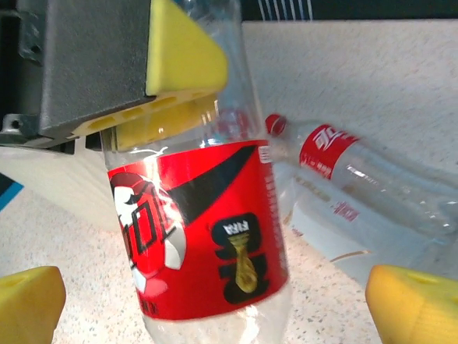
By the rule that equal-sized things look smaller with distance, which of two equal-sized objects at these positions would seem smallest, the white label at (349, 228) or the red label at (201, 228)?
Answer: the white label
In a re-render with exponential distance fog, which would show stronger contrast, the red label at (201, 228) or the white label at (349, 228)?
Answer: the red label
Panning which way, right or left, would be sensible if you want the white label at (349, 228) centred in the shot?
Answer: right
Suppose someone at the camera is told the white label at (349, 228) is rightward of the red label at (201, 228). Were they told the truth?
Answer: yes
